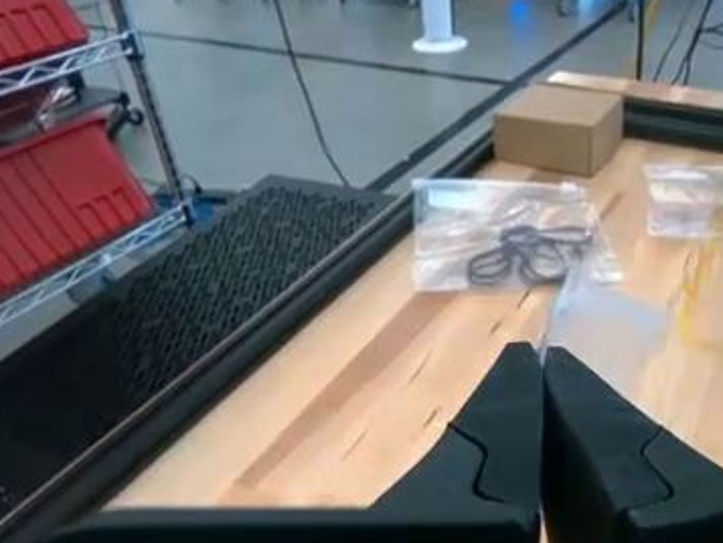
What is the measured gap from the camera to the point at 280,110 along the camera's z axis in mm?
3143

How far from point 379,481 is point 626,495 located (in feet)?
1.054

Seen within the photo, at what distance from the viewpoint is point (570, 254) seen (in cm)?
51.1

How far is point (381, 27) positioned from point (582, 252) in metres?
3.951

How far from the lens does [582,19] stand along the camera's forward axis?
3.886 metres

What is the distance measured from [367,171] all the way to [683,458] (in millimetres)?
2483

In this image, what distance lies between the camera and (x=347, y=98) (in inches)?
125.33

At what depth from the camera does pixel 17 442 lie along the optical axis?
64.8 centimetres

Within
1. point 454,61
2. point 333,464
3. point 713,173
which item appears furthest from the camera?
point 454,61

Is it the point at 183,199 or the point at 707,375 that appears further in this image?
the point at 183,199

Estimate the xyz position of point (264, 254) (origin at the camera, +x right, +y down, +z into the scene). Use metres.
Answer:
(-0.118, -0.022, 0.867)

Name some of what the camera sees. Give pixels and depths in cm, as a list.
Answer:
- small cardboard box (557, 124): 61.5 cm

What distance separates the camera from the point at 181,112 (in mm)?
3248

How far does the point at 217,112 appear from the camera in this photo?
3.199 metres

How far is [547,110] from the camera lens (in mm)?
641

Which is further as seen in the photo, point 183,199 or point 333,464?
point 183,199

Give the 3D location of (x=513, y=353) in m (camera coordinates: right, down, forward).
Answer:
(0.023, 0.013, 0.099)

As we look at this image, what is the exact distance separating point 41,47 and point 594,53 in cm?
296.7
